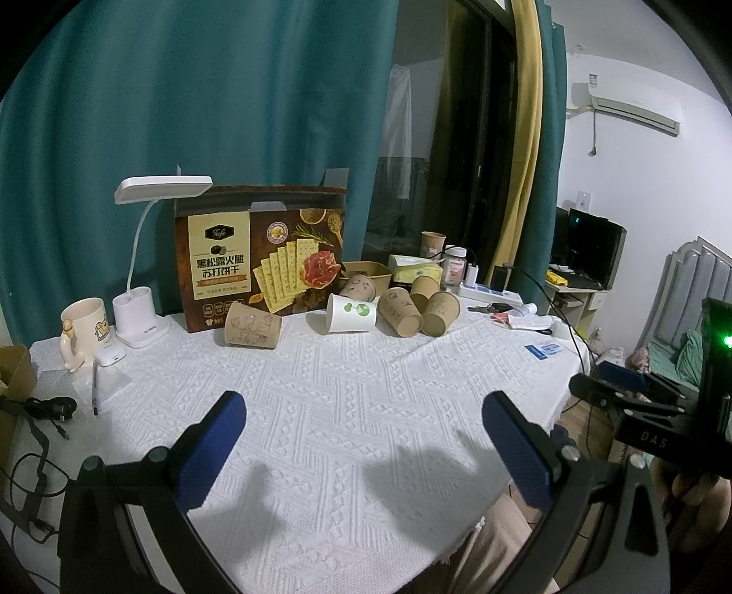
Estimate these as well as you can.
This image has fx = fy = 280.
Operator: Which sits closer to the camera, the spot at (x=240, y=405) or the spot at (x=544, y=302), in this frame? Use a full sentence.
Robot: Comparing the spot at (x=240, y=405) with the spot at (x=544, y=302), the nearer to the camera is the spot at (x=240, y=405).
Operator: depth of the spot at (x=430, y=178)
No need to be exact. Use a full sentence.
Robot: The spot at (x=430, y=178) appears at a camera distance of 130 cm.
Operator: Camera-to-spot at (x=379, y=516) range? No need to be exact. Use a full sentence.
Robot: Looking through the camera, the spot at (x=379, y=516) is about 21 cm away.
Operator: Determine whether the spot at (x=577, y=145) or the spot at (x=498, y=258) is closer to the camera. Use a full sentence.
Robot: Measured from the camera, the closer of the spot at (x=577, y=145) and the spot at (x=498, y=258) is the spot at (x=498, y=258).
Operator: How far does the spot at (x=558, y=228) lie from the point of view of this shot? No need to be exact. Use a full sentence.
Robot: The distance from the camera to the spot at (x=558, y=228) is 141 cm.
